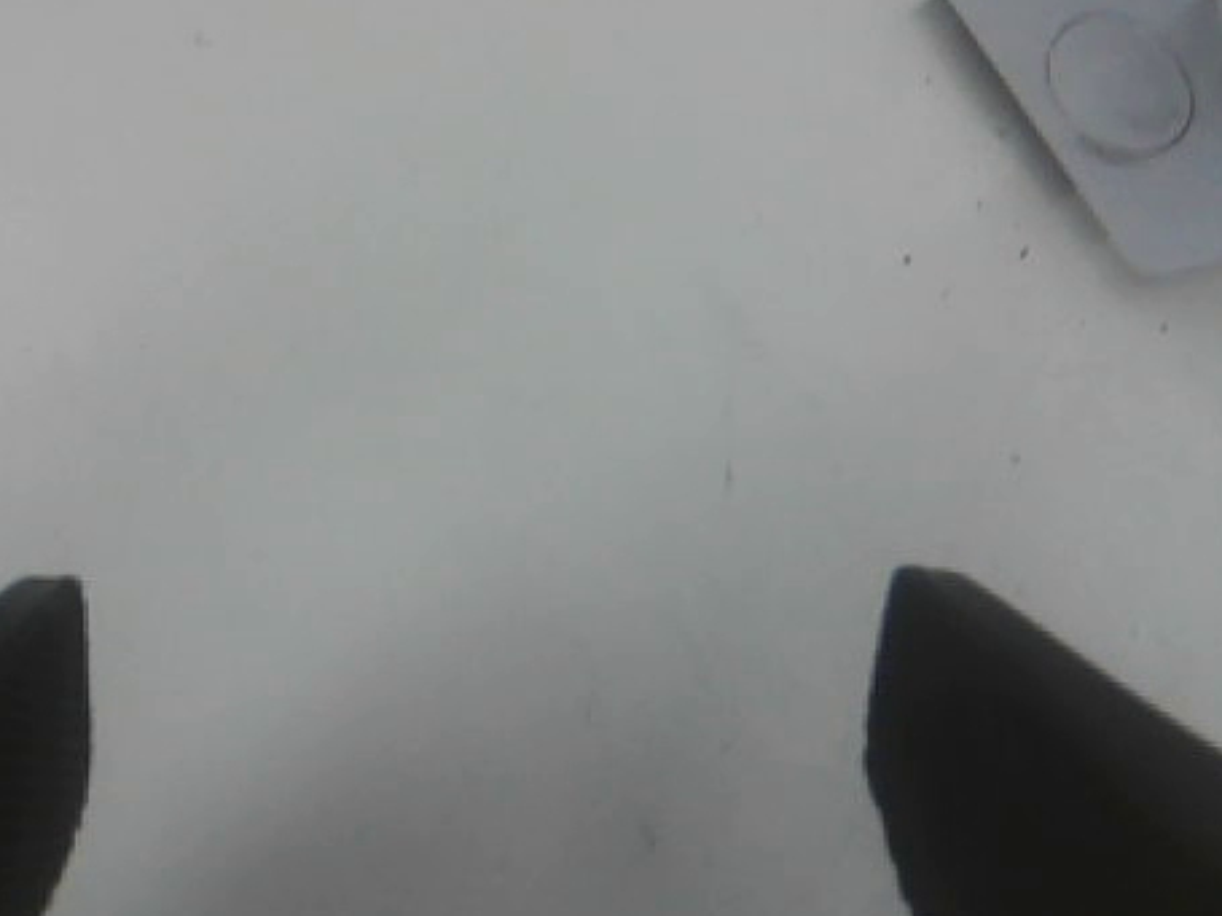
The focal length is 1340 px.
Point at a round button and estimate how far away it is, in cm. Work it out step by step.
Pixel: (1121, 87)
Endpoints: (1069, 21), (1164, 148)
Apparent span = √((1164 - 1069)² + (148 - 21)²) = 159 px
True span ≈ 3.5 cm
Depth = focal length · true span / apparent span = 1340 · 3.5 / 159 = 29.5 cm
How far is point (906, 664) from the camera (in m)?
0.113
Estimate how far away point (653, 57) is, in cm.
32.9
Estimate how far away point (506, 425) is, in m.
0.298
